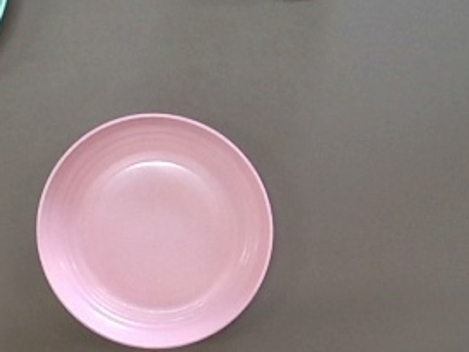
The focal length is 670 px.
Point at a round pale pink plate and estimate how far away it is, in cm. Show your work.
Pixel: (152, 218)
Edges: (38, 231), (271, 231)
Size in the image = 271 - 38 = 233 px
True size: about 19.5 cm
Distance = focal length * true size / size in the image = 670 * 19.5 / 233 = 56.1 cm
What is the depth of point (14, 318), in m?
0.59
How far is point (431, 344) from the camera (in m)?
0.59
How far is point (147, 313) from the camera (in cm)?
58.4
